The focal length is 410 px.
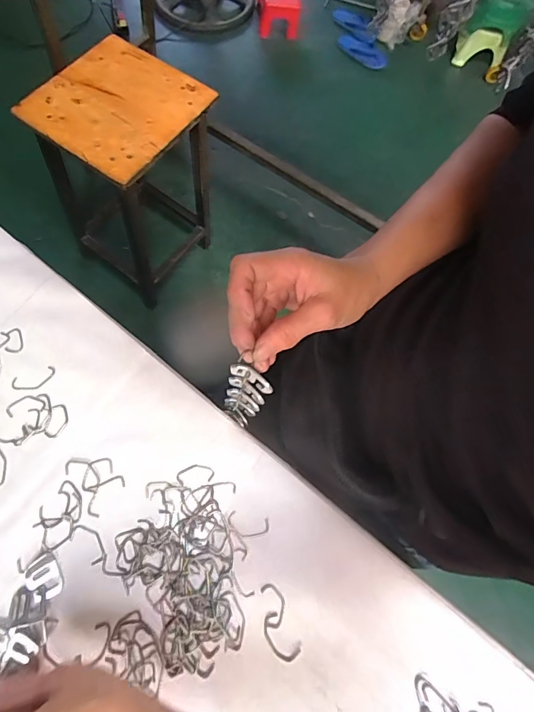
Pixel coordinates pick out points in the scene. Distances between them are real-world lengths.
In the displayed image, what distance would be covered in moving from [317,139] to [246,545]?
158.5 cm

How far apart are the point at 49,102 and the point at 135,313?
2.195ft

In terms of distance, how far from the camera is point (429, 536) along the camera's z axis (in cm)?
42.7

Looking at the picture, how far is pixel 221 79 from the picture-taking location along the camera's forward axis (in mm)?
1577

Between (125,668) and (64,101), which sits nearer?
(125,668)

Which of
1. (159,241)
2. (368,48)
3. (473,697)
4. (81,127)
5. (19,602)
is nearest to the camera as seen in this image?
(19,602)

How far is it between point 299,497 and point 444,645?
0.536 ft

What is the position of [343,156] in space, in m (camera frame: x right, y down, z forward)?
(0.296, -0.813, 1.569)

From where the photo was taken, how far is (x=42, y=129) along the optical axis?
66.0 centimetres

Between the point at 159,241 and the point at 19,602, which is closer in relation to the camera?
the point at 19,602

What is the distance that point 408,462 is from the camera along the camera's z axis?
0.353 metres

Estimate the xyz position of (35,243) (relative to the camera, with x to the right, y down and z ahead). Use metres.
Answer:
(-0.756, -0.372, 1.189)

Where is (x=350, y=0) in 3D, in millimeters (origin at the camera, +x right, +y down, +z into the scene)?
(406, -1734, 1771)

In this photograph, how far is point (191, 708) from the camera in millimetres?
386

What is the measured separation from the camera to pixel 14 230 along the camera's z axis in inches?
45.52

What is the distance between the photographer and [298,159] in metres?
1.536

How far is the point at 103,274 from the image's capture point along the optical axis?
1.246 metres

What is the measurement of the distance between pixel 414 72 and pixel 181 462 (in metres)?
1.993

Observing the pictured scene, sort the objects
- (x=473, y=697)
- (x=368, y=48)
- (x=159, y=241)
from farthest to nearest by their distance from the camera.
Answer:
(x=368, y=48), (x=159, y=241), (x=473, y=697)

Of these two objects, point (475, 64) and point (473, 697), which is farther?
point (475, 64)

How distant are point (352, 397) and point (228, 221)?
3.666ft

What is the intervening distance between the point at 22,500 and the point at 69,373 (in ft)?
0.406

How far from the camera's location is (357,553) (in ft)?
1.442
